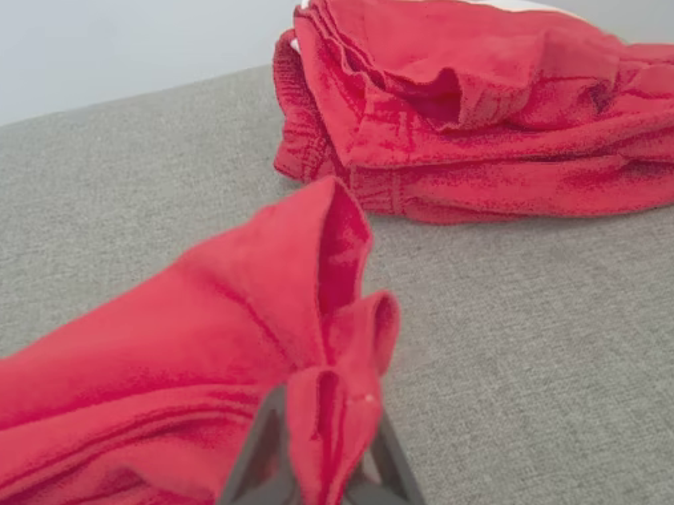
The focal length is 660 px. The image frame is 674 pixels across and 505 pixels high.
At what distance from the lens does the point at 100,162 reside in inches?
12.75

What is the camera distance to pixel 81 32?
533 mm

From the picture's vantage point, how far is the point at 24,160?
340 millimetres

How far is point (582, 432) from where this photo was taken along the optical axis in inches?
6.69

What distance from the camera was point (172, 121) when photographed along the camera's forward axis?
1.165ft

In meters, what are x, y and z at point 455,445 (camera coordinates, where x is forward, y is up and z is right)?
(0.170, -0.052, 0.032)

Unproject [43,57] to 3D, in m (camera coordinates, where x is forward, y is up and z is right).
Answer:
(0.535, 0.145, -0.223)

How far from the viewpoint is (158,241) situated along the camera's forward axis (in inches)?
10.18

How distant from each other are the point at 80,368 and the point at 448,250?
0.131 m

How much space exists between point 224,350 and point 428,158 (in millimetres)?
104

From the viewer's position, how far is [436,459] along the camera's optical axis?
0.168 m

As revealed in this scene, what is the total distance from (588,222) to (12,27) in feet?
1.501

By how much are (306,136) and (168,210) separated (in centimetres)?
6.6

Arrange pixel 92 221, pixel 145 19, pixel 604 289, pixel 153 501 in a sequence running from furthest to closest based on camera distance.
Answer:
pixel 145 19, pixel 92 221, pixel 604 289, pixel 153 501

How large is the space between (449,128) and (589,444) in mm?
114

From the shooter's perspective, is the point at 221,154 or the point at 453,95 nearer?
the point at 453,95

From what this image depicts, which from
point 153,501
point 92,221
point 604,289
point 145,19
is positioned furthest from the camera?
point 145,19

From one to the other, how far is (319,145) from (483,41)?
0.067 meters

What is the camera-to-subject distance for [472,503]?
0.514ft

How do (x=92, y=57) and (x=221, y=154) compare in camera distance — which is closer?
(x=221, y=154)

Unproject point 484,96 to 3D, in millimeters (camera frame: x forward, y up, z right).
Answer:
(216, 48, 46)

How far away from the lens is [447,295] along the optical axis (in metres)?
0.216
